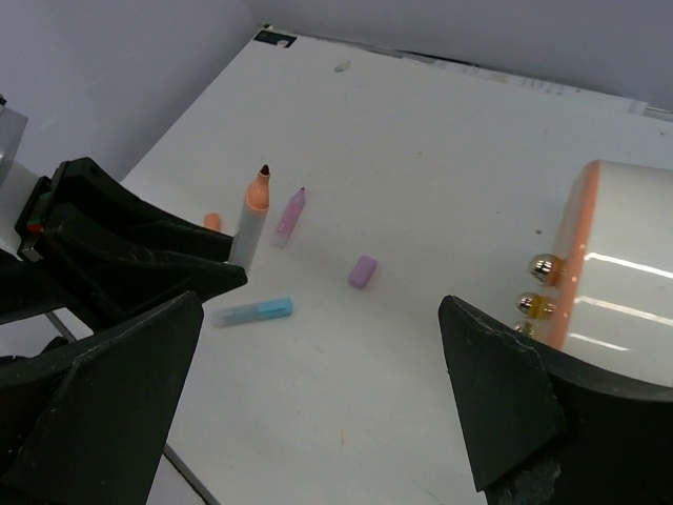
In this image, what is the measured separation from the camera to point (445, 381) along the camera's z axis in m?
0.463

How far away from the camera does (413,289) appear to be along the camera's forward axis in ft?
1.714

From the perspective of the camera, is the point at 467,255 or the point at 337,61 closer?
the point at 467,255

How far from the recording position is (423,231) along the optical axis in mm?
556

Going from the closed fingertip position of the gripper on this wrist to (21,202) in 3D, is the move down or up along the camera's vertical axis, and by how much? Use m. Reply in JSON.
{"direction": "up", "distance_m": 0.048}

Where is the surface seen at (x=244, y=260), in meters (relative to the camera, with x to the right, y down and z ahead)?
(-0.065, 0.001, 0.292)

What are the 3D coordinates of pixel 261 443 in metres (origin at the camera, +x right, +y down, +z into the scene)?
(-0.091, 0.221, 0.492)

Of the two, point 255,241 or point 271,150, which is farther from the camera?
point 271,150

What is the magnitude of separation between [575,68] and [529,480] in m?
0.665

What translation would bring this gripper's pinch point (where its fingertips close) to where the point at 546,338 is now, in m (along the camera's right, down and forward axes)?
(0.126, 0.029, 0.084)

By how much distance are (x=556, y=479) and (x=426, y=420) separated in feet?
1.328

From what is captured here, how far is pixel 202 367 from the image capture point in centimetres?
56.2

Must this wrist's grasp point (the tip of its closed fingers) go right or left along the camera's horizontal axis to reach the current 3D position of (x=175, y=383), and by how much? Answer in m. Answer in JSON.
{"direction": "left", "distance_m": 0.044}

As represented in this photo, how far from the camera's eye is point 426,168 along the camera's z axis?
600 mm

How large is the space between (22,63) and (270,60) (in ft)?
1.374

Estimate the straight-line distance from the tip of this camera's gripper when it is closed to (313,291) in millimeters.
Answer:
416

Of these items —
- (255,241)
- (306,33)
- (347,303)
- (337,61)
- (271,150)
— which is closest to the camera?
(255,241)

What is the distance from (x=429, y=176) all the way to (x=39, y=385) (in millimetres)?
571

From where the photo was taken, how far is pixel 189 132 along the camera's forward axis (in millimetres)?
806

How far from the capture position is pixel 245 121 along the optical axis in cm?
77.1

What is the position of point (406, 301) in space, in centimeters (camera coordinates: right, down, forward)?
(8.7, 5.3, 51.9)

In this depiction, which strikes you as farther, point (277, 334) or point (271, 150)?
point (271, 150)

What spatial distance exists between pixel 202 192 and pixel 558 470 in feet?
2.362

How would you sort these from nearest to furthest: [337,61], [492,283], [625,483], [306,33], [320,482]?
[625,483]
[320,482]
[492,283]
[337,61]
[306,33]

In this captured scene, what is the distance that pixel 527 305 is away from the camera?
0.338 meters

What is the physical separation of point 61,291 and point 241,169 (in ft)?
1.673

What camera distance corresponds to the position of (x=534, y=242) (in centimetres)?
50.3
